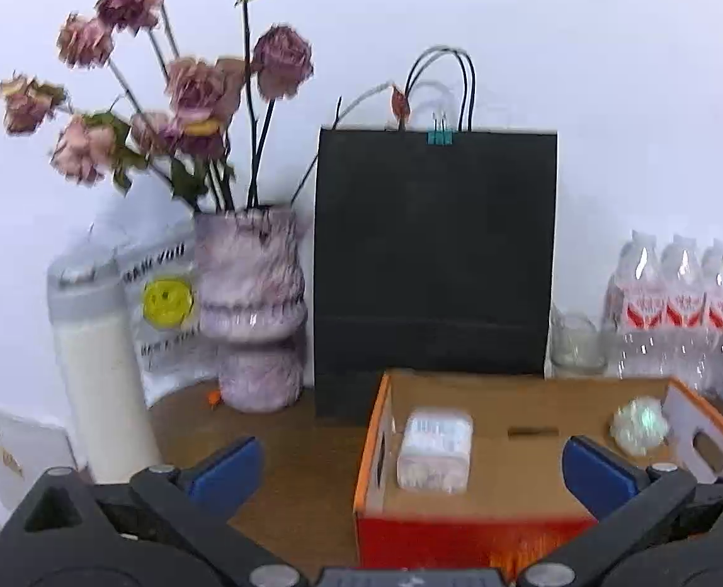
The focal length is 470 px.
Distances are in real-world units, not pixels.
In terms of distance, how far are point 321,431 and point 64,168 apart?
38.2cm

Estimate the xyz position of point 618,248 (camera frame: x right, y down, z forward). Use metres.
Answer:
(0.324, -0.061, 0.533)

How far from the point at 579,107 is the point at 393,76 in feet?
0.750

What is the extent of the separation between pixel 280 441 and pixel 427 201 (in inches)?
11.57

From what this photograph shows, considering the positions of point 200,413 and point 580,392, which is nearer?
point 580,392

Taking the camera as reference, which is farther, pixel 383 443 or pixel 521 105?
pixel 521 105

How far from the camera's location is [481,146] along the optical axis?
446mm

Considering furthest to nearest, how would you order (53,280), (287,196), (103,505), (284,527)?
(287,196)
(284,527)
(53,280)
(103,505)

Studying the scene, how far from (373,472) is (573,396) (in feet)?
0.804

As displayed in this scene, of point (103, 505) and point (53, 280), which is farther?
point (53, 280)

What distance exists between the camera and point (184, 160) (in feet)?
1.611

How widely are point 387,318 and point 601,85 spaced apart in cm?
38.9

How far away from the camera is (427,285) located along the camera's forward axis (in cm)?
47.7

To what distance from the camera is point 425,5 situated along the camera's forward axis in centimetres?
50.0

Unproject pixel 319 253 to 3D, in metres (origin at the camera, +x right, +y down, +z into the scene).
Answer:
(-0.044, -0.041, 0.487)

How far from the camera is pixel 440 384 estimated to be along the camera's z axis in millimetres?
469

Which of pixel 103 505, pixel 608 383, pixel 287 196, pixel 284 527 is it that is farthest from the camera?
pixel 287 196

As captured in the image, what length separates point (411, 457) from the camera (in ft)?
1.251

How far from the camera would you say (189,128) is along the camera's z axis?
37.8cm

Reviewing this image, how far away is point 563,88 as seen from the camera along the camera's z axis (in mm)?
498

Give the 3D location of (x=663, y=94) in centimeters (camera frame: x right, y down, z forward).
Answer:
(37.5, -26.5, 47.1)

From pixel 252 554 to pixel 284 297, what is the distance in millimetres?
463

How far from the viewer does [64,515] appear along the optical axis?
77 millimetres
